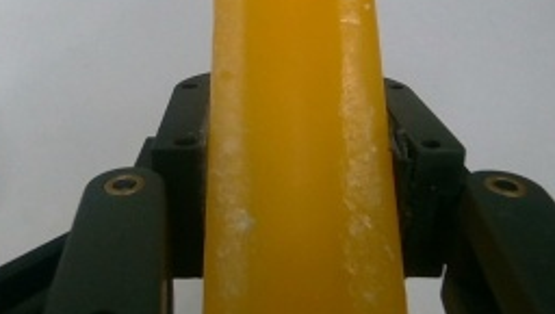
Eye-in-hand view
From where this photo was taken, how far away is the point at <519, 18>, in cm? about 25 cm
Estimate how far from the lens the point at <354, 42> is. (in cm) about 9 cm
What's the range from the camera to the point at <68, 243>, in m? about 0.06 m
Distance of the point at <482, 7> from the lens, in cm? about 25 cm
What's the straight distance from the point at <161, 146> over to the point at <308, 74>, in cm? about 3 cm
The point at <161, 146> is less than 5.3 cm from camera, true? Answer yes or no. no
